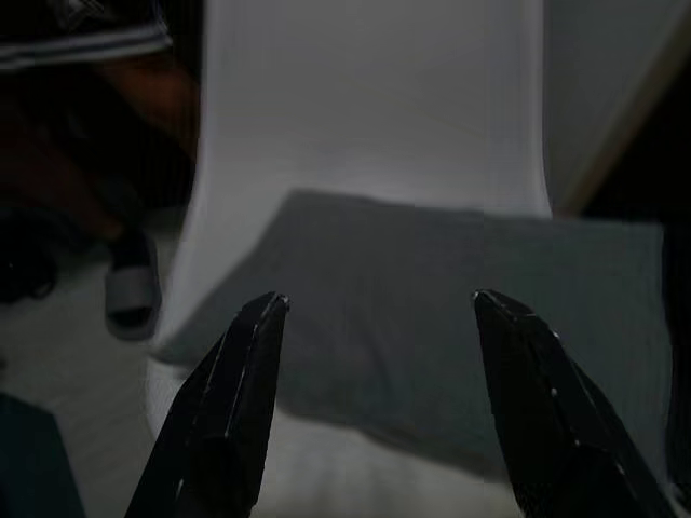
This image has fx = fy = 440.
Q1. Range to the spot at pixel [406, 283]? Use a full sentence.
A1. Relative to the camera, the spot at pixel [406, 283] sits at a depth of 37.1 cm.

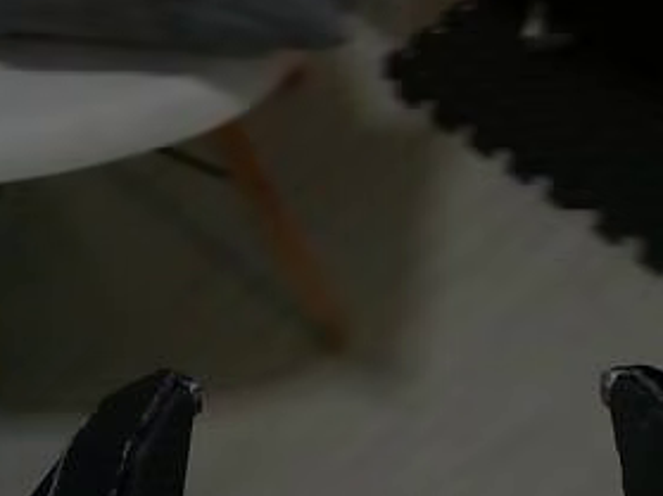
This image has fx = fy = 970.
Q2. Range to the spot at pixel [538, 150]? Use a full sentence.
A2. Relative to the camera, the spot at pixel [538, 150] sits at a depth of 105.2 cm.

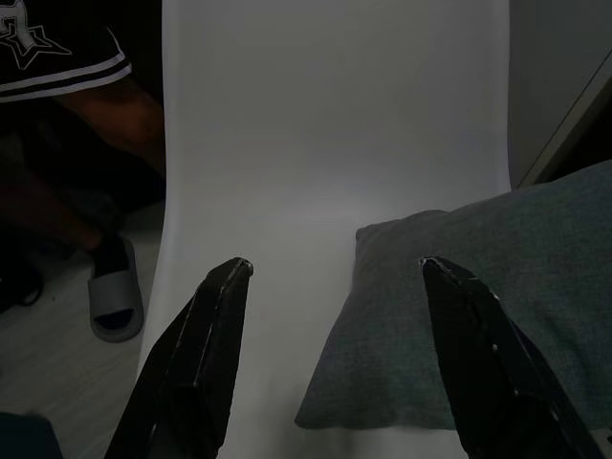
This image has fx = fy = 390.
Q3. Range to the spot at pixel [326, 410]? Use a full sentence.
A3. Relative to the camera, the spot at pixel [326, 410] sits at a depth of 29.8 cm.

